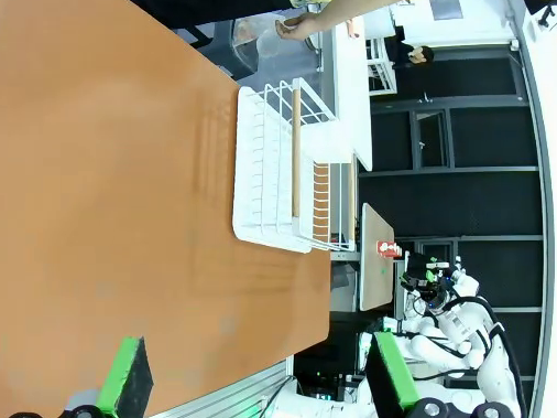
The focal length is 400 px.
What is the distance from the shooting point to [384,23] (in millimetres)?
3541

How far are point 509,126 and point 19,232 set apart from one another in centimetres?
551.4

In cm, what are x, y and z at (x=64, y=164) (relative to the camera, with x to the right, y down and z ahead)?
(-23.9, -5.3, 40.2)

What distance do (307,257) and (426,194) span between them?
4382 millimetres

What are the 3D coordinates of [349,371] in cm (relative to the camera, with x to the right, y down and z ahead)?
(40.6, 89.6, 208.1)

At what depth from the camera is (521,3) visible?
409.3 cm

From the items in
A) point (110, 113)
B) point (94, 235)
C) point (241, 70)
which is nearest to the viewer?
point (94, 235)

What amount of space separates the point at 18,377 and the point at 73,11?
0.426 metres

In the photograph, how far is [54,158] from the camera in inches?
15.32

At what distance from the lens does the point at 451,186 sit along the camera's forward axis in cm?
490.2

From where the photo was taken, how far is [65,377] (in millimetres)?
374

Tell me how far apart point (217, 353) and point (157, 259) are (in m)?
0.228

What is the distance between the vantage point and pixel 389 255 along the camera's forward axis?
2.518 m

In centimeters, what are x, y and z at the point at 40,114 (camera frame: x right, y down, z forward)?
(-25.5, -10.7, 37.0)

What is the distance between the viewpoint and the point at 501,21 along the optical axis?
4517 mm

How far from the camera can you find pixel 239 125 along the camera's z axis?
30.25 inches

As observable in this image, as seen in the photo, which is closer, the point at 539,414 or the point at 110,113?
the point at 110,113

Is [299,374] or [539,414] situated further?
[539,414]

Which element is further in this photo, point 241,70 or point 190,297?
point 241,70

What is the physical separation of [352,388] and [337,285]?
0.822 meters

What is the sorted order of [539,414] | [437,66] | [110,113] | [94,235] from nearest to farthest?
[94,235], [110,113], [539,414], [437,66]

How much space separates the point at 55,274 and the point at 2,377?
0.128m

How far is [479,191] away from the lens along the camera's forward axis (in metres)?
4.724
